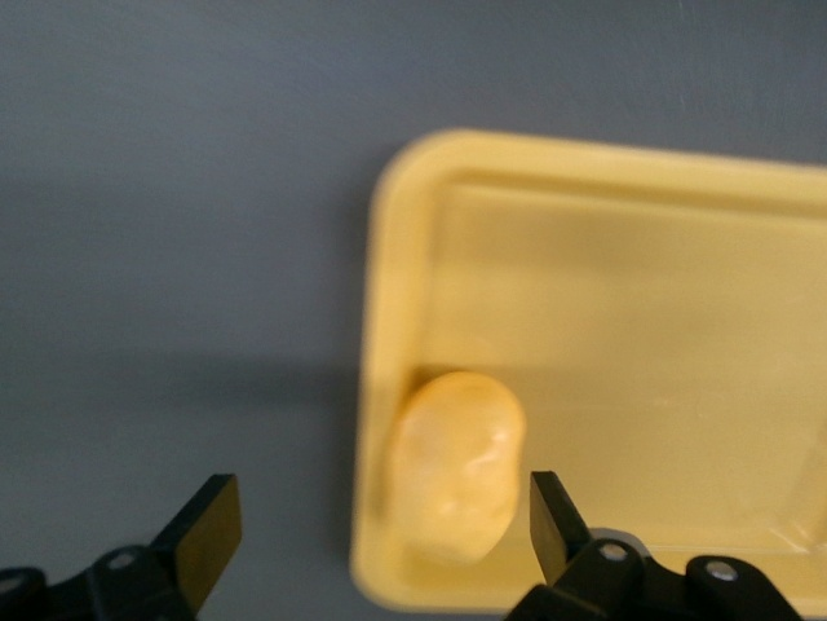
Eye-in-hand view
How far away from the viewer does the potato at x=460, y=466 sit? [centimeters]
About 23.4 cm

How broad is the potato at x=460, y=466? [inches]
About 2.6 in

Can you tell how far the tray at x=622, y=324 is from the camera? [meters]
About 0.261 m

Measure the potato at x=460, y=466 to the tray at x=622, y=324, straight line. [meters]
About 0.112 m

